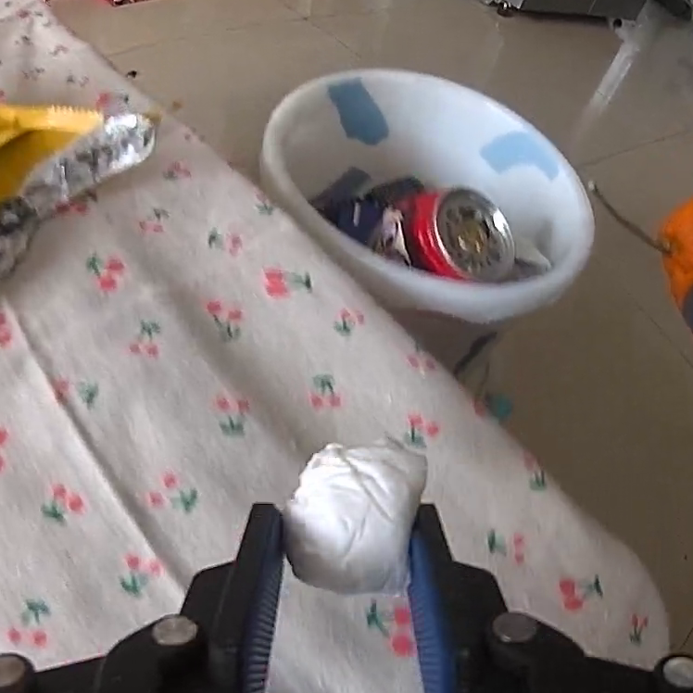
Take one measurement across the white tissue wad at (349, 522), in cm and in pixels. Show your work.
Physical size ≈ 3.3 cm
Edges: (337, 593), (364, 444)
Size in the image = sqrt((364 - 337)^2 + (593 - 444)^2) = 151 px
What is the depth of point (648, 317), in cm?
74.1
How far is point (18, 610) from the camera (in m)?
0.126
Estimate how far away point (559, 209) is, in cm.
31.5
